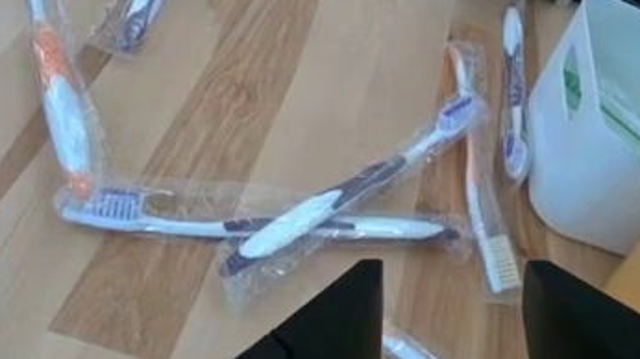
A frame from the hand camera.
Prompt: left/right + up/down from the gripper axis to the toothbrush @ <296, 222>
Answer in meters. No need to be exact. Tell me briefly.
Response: You'd move 0.06 m left and 0.06 m down.

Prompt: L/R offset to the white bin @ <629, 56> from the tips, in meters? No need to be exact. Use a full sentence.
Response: The sideways correction needed to align the end effector with the white bin @ <629, 56> is 0.14 m right.

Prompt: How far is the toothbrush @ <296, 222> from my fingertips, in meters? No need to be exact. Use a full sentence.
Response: From the fingertips, the distance to the toothbrush @ <296, 222> comes to 0.18 m.

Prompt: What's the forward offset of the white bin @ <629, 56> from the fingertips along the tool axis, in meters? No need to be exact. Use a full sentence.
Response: Ignoring sideways offset, the white bin @ <629, 56> is ahead of the fingertips along the approach axis by 0.31 m.

